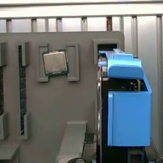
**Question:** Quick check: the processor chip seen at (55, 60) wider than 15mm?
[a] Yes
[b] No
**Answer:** [a] Yes

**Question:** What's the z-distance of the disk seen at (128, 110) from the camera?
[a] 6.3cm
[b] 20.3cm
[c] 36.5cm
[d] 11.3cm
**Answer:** [d] 11.3cm

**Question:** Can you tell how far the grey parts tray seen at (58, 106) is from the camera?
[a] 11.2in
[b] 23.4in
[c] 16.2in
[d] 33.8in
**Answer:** [c] 16.2in

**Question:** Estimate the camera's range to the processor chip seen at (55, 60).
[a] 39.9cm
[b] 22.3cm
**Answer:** [a] 39.9cm

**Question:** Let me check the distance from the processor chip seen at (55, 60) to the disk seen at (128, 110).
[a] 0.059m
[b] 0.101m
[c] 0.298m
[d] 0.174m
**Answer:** [c] 0.298m

